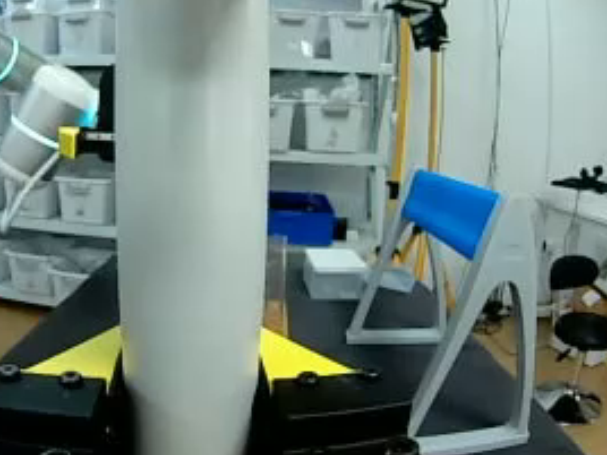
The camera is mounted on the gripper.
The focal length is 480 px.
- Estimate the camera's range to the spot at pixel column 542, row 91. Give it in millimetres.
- The distance from the camera to the spot at pixel column 542, row 91 is 2762 millimetres.
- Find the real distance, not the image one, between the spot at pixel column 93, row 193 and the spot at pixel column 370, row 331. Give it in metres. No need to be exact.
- The distance separating the spot at pixel column 93, row 193 and the spot at pixel column 370, row 331 is roughly 1.80 metres.
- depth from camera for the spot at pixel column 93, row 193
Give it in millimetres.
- Along the camera's viewing axis, the spot at pixel column 93, row 193 is 2128 millimetres out.
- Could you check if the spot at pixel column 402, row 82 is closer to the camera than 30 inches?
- no
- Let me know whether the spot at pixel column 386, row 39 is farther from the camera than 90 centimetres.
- yes
